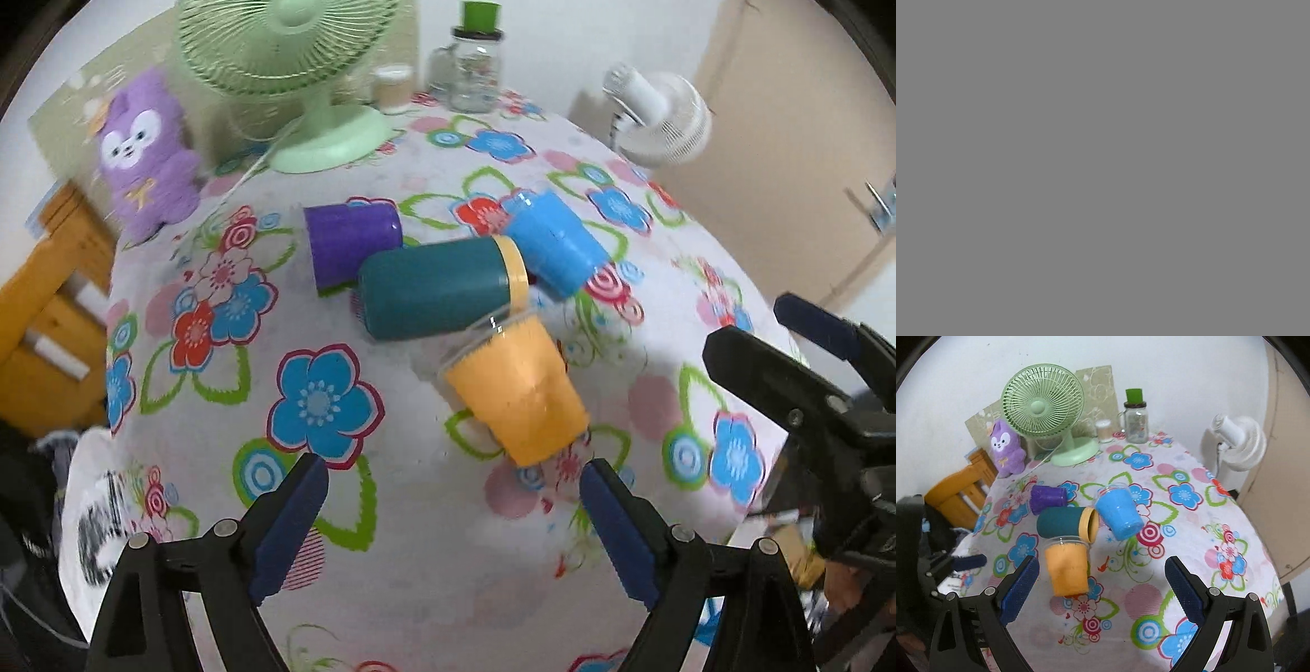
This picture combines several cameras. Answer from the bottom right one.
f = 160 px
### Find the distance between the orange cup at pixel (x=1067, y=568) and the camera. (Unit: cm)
The orange cup at pixel (x=1067, y=568) lies at roughly 20.9 cm from the camera.

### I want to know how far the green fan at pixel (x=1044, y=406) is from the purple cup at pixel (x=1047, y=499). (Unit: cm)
The distance separating the green fan at pixel (x=1044, y=406) and the purple cup at pixel (x=1047, y=499) is roughly 22.2 cm.

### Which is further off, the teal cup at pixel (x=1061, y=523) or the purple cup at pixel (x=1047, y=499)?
Checking the teal cup at pixel (x=1061, y=523) against the purple cup at pixel (x=1047, y=499), the farther from the camera turns out to be the purple cup.

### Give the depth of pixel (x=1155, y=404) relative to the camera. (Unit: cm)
Looking through the camera, pixel (x=1155, y=404) is about 51.3 cm away.

